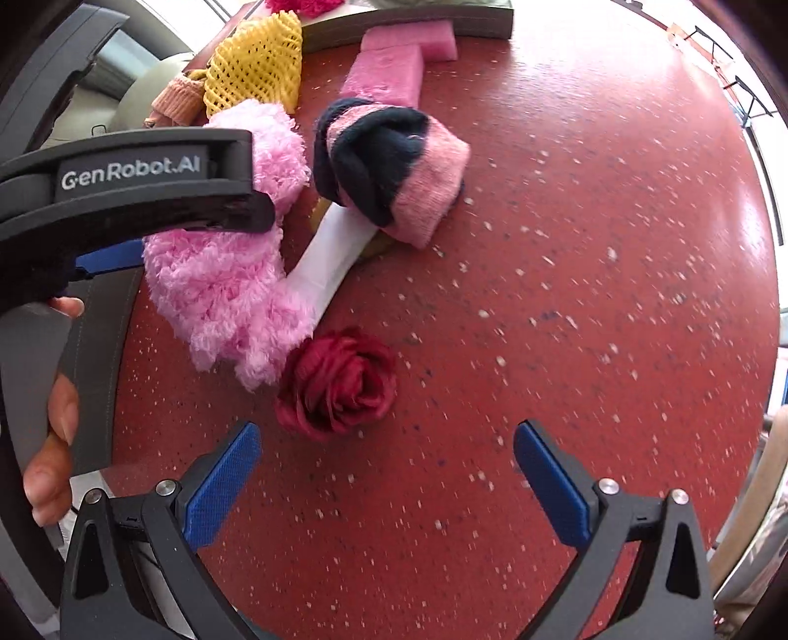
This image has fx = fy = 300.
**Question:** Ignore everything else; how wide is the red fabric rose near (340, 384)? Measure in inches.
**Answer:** That'd be about 2.1 in.

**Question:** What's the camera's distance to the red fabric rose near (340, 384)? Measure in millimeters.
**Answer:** 115 mm or so.

